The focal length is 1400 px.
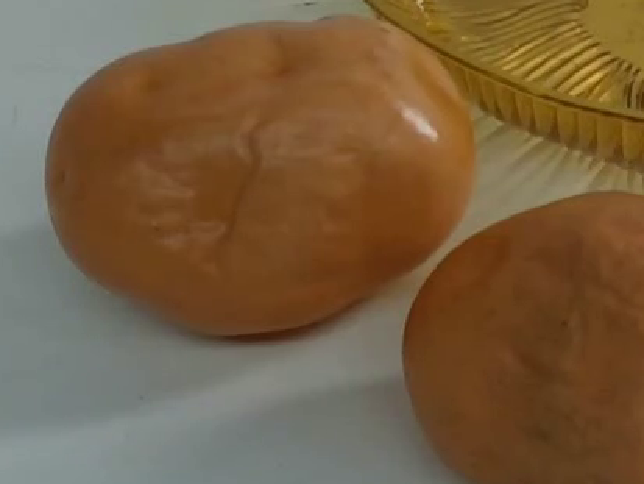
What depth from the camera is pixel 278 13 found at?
1.325 ft

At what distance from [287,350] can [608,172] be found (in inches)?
3.78

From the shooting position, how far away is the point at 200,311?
28.9 centimetres

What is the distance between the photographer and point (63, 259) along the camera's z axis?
325 millimetres

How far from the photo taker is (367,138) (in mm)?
278

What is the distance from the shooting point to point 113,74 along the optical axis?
0.935ft

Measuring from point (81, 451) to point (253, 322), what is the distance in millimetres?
44

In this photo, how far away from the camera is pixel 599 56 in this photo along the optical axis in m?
0.387

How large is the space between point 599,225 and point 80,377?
117 mm

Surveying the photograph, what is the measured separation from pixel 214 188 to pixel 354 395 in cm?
5.4

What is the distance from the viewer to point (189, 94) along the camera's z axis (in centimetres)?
27.6

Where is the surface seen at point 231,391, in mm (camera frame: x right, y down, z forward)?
(-19, 31, 293)

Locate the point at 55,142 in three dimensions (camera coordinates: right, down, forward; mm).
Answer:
(-54, -20, 286)

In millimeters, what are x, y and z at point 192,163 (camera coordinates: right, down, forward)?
(-25, -15, 273)

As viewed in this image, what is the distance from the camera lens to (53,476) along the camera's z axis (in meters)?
0.276

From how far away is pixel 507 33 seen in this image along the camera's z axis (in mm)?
392

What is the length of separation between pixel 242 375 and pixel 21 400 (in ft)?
0.152

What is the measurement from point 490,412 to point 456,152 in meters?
0.068
